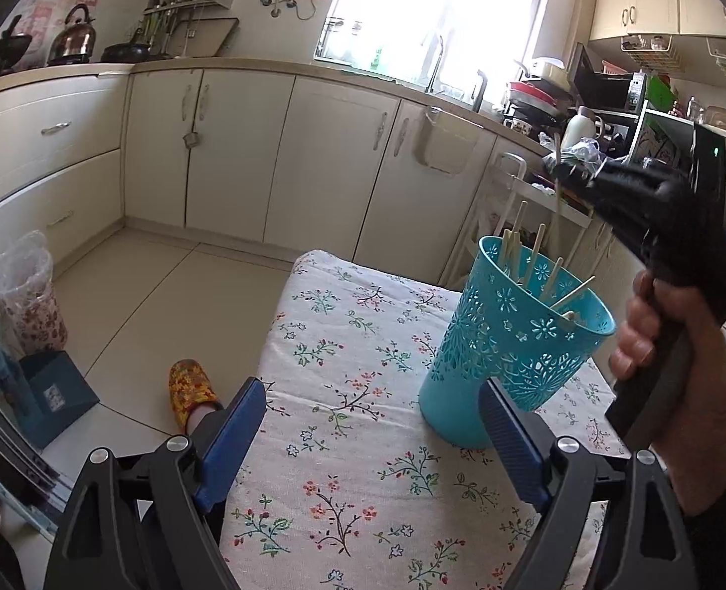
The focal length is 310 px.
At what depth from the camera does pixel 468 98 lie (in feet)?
4.333

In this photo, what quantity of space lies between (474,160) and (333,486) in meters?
1.100

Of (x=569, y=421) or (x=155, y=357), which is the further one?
(x=155, y=357)

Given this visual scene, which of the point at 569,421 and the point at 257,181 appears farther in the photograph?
the point at 257,181

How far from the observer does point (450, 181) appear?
40.86 inches

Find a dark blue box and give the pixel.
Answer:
[56,396]

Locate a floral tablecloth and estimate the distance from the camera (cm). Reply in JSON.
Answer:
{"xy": [353, 474], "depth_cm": 20.0}

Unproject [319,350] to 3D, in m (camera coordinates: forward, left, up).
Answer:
(0.299, 0.043, -0.055)

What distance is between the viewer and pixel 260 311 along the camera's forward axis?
3.188 feet

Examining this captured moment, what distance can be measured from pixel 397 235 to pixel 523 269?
92.7cm

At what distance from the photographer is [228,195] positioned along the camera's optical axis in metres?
1.071

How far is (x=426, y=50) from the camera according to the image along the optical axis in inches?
47.53

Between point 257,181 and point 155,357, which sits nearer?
point 155,357

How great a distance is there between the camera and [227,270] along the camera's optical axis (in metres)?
1.099

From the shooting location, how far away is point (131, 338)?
69.9 cm

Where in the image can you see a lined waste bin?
[34, 299]

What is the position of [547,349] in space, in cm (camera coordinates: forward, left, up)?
(16.5, -11.6, -3.4)

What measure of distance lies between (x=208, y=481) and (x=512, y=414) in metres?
0.095

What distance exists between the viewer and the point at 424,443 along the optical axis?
0.240 m

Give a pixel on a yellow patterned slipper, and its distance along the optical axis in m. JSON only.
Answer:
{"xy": [192, 382], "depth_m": 0.542}

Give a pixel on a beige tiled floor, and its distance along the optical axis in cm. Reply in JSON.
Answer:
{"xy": [173, 294], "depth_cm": 90.4}

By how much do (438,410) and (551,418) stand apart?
174mm
